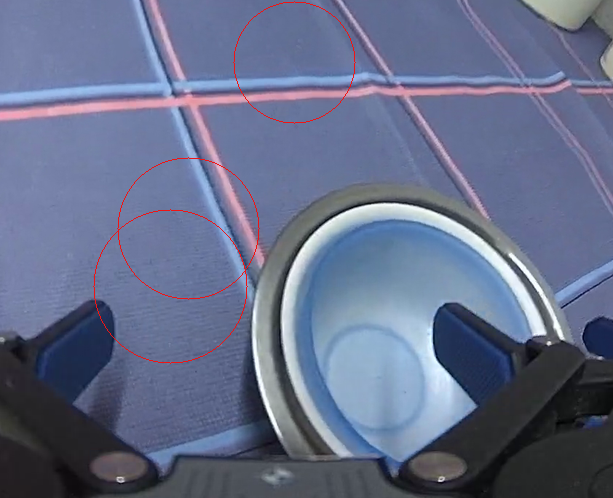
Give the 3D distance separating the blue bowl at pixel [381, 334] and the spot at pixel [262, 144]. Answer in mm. 114 mm
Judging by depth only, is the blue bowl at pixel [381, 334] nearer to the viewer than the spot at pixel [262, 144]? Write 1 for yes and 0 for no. 1
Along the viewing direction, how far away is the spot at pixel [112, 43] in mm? 271 mm
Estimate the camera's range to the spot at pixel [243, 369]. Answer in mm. 210 mm
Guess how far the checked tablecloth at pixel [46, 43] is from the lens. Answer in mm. 252 mm
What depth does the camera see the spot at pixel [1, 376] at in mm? 81 mm
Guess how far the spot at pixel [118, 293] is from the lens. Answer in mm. 204 mm
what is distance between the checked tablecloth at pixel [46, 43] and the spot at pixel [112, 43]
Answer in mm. 38 mm
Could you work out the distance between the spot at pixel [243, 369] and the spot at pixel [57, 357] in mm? 105 mm
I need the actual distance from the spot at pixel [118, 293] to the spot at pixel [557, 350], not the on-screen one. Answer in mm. 163 mm
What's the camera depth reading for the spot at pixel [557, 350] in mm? 95 mm
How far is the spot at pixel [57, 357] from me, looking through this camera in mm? 112 mm
